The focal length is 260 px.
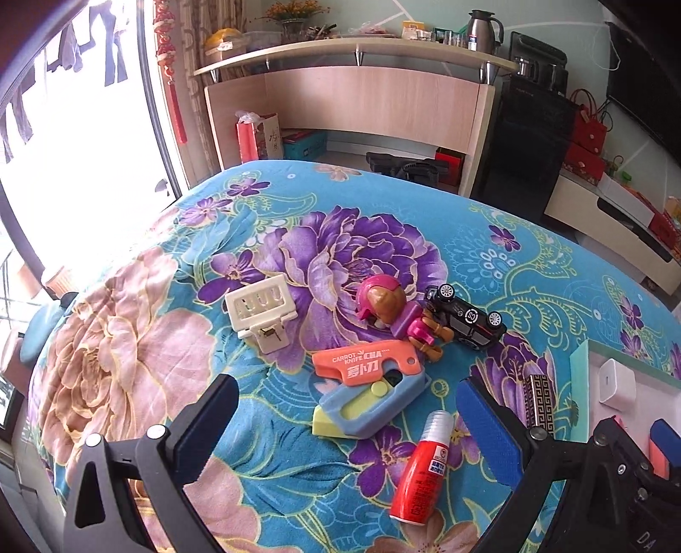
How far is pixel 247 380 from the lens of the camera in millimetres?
173

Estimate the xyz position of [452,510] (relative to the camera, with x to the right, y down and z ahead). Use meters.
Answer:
(0.068, 0.133, 0.115)

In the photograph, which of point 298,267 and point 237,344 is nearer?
point 237,344

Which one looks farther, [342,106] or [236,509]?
[342,106]

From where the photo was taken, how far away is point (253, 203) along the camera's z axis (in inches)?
12.68

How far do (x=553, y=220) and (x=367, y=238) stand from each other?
135.1 cm

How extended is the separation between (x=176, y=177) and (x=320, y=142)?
35.63 inches

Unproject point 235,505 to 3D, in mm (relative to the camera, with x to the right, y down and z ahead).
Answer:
(-70, 130, 116)

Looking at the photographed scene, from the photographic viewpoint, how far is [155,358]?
177 millimetres

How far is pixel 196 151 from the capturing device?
1.073m

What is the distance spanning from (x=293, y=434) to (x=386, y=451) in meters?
0.060

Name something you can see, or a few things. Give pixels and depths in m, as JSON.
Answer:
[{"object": "orange-and-blue carrot knife toy", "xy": [368, 385], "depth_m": 0.159}, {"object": "cream clip", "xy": [262, 311], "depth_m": 0.187}, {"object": "overturned black toy car", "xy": [466, 317], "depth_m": 0.180}, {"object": "red glue bottle", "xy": [422, 466], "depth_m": 0.122}]

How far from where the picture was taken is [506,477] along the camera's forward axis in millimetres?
57

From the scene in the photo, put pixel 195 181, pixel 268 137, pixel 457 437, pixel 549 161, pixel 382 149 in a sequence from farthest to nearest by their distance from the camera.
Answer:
pixel 382 149
pixel 195 181
pixel 268 137
pixel 549 161
pixel 457 437

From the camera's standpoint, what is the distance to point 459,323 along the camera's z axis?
18.2cm

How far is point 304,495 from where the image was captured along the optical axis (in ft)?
0.408

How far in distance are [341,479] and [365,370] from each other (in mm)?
72

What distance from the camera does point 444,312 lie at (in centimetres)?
18.9
